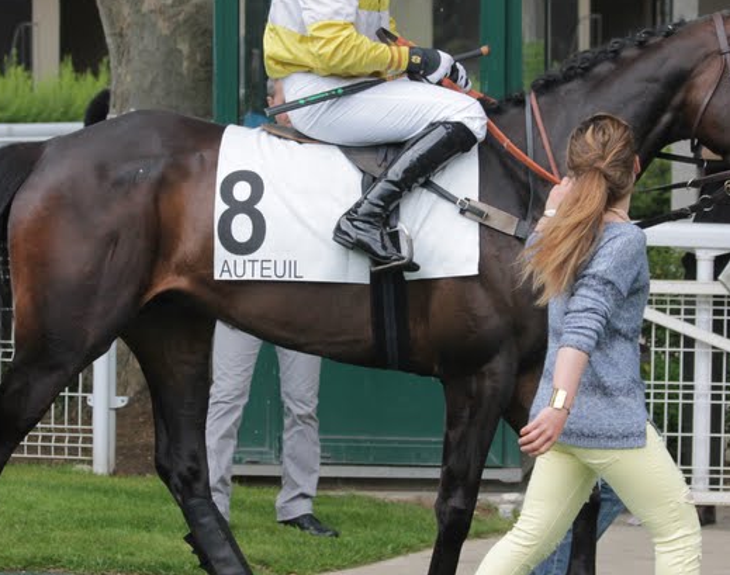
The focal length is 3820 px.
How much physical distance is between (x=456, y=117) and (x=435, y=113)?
67 millimetres

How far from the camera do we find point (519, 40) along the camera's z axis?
52.9ft

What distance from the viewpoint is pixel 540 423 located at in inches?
370

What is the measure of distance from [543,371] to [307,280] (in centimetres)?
147

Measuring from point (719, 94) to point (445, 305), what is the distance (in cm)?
123

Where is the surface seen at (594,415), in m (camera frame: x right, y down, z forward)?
(0.59, 0.33, 9.80)

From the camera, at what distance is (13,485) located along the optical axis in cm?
1624

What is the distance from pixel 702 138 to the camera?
1224cm

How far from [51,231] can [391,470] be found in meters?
5.40

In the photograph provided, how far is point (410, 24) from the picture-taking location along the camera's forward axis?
16475mm

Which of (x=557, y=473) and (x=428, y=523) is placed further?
(x=428, y=523)

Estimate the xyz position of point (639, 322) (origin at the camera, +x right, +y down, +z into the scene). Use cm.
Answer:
(72, 9, 1000)

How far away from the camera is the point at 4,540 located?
1451 cm

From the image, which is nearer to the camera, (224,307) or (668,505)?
(668,505)

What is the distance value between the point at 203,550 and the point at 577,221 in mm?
2836

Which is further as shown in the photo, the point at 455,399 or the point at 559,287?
the point at 455,399

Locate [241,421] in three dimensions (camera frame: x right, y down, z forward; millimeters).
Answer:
(-531, 573, 16380)

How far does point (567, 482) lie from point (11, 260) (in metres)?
2.53

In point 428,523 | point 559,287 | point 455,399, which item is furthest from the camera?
point 428,523

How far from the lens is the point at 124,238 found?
11.7 m

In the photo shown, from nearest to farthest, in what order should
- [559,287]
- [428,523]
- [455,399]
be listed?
[559,287] < [455,399] < [428,523]

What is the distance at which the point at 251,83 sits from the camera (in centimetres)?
1685

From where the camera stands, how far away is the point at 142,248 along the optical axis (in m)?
11.8
